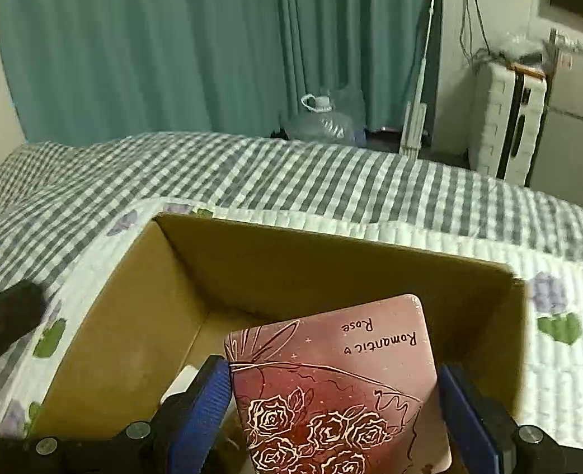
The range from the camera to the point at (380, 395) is 4 inches.
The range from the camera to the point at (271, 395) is 4 inches.
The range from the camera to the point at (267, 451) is 4 inches.
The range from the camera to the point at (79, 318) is 11 inches.
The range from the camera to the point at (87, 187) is 16 inches.
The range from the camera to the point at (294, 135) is 60 inches.
